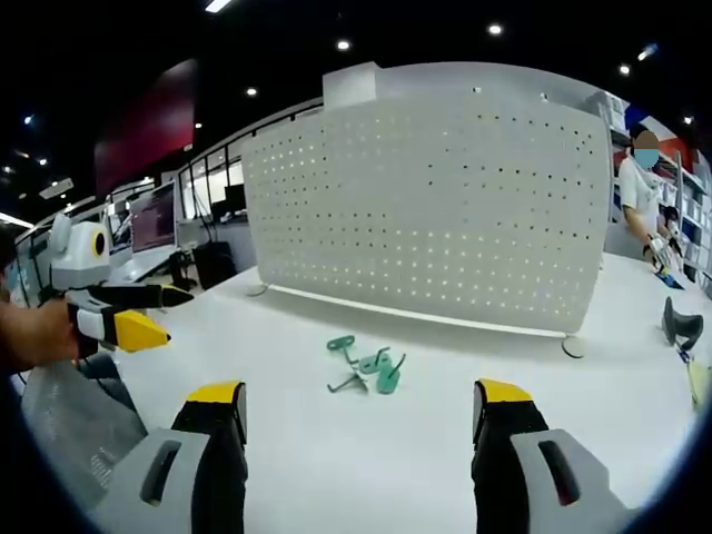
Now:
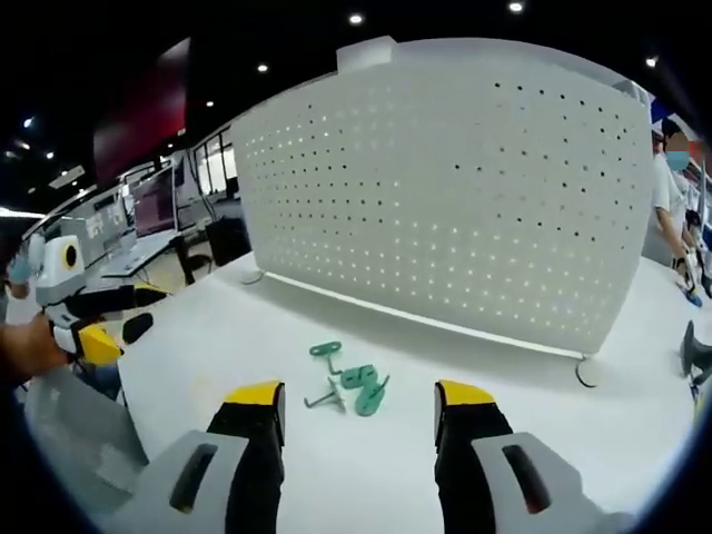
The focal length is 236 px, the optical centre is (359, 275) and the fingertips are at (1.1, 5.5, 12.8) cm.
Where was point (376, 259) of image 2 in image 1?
[379, 265]
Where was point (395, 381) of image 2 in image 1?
[408, 364]
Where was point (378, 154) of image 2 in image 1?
[380, 174]
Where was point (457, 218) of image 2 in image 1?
[448, 225]
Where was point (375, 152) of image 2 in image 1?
[377, 173]
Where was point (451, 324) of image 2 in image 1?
[447, 317]
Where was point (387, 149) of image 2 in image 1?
[387, 170]
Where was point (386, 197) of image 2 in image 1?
[386, 211]
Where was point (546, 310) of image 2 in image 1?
[528, 297]
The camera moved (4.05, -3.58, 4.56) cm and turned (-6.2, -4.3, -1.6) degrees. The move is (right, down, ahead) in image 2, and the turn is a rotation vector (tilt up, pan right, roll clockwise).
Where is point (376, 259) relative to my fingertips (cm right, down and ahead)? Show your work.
In image 1: (379, 265)
Lens distortion: small
With the camera's turn undone = (379, 265) rotated by (6.2, 4.3, 1.6) degrees = (398, 240)
Disparity in x = 398 - 376 = 22 px
Pixels from centre = 398 - 359 = 39 px
Depth = (focal length * move right - pixels from centre * move ahead) / disparity = (236 * 4.05 - 39 * 4.56) / 22 = (955.8 - 177.84) / 22 = 777.96 / 22 = 35.4 cm
Right of the camera = (x - centre x) * depth / focal length = (376 - 359) * 35.4 / 236 = 2.5 cm
Down from the camera = (y - centre y) * depth / focal length = (259 - 275) * 35.4 / 236 = -2.4 cm
From the fingertips = (right, down, depth) - fingertips = (2.5, -2.4, 35.4) - (1.1, 5.5, 12.8) = (1.4, -7.9, 22.6) cm
Between the fingers? no
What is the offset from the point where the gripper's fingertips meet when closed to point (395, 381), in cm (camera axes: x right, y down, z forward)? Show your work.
In image 1: (408, 364)
Lens distortion: small
With the camera's turn undone = (408, 364) rotated by (6.2, 4.3, 1.6) degrees = (423, 339)
Disparity in y = 339 - 381 = -42 px
Pixels from centre = 339 - 275 = 64 px
Depth = (focal length * move down - pixels from centre * move ahead) / disparity = (236 * (-3.58) - 64 * 4.56) / (-42) = (-844.88 - 291.84) / (-42) = -1136.72 / (-42) = 27.1 cm
Right of the camera ≈ 4.5 cm
Down from the camera ≈ 13.3 cm
From the fingertips = (right, down, depth) - fingertips = (4.5, 13.3, 27.1) - (1.1, 5.5, 12.8) = (3.4, 7.8, 14.3) cm
Between the fingers? no
